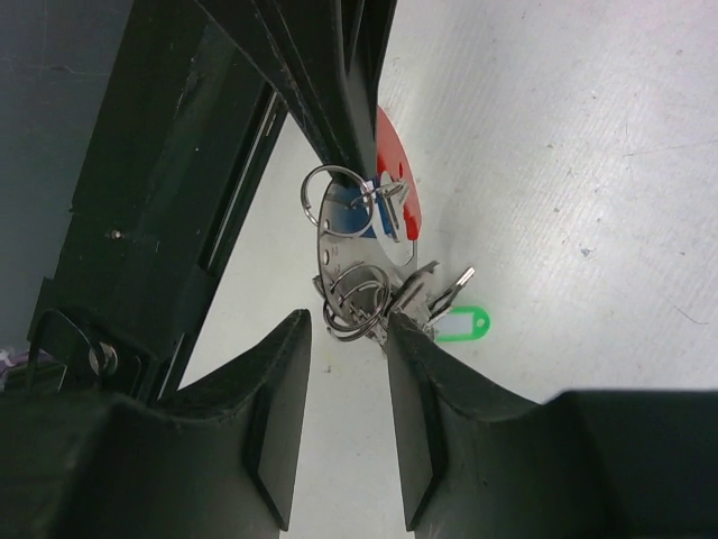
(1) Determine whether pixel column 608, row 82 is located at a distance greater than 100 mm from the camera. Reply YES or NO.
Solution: YES
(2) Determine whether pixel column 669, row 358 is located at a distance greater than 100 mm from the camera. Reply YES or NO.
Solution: YES
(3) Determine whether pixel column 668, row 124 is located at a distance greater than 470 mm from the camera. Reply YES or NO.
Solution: NO
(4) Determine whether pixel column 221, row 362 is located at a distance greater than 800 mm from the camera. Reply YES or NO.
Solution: NO
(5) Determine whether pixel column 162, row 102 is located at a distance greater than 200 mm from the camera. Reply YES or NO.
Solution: YES
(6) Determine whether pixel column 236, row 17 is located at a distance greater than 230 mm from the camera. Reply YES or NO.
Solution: NO
